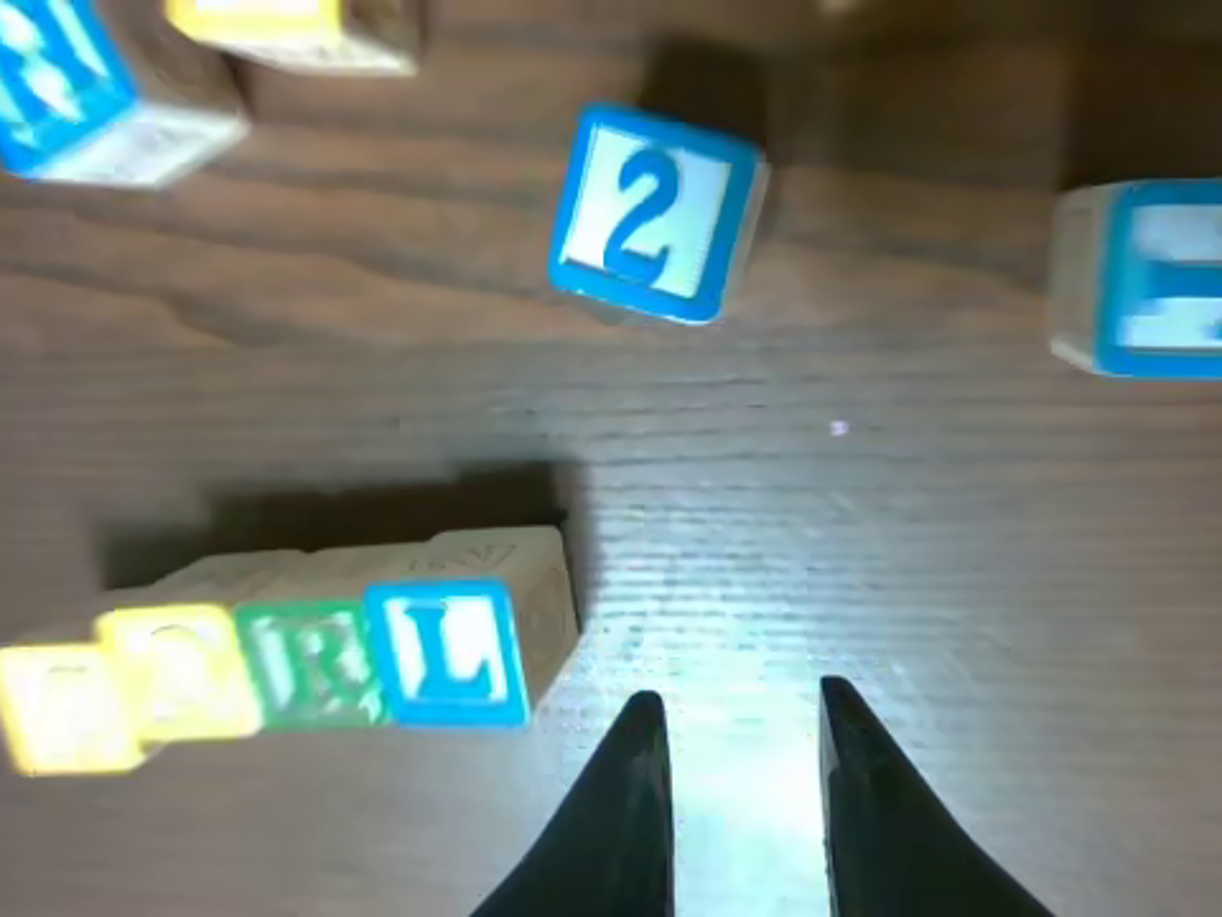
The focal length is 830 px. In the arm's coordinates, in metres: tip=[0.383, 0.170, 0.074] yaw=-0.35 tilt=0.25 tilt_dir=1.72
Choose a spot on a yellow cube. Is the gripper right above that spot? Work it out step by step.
Yellow cube: at (49, 683)
Going straight down, the gripper lands at: (768, 535)
Offset right in the image ≈ -0.152 m
Offset up in the image ≈ -0.031 m
Image right, in the arm's axes = (cos(yaw), sin(yaw)) = (cos(-0.35), sin(-0.35)) = (0.939, -0.343)
Image up, in the arm's axes = (-sin(yaw), cos(yaw)) = (0.343, 0.939)
Move = offset right × image right + offset up × image up = -0.152 × (0.939, -0.343) + (-0.031) × (0.343, 0.939) = (-0.153, 0.023) m
New position = tip + move = (0.383, 0.170) + (-0.153, 0.023) = (0.230, 0.193) m
Length of the move = √((-0.153)² + 0.023²) = 0.155 m
Lined up (within 0.02 m)? 0.155 ≥ 0.02, so no
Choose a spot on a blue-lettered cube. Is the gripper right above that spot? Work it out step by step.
Blue-lettered cube: at (1187, 255)
Going straight down, the gripper lands at: (768, 535)
Offset right in the image ≈ 0.065 m
Offset up in the image ≈ 0.057 m
Image right, in the arm's axes = (cos(yaw), sin(yaw)) = (cos(-0.35), sin(-0.35)) = (0.939, -0.343)
Image up, in the arm's axes = (-sin(yaw), cos(yaw)) = (0.343, 0.939)
Move = offset right × image right + offset up × image up = 0.065 × (0.939, -0.343) + 0.057 × (0.343, 0.939) = (0.081, 0.031) m
New position = tip + move = (0.383, 0.170) + (0.081, 0.031) = (0.464, 0.201) m
Length of the move = √(0.081² + 0.031²) = 0.087 m
Lined up (within 0.02 m)? 0.087 ≥ 0.02, so no
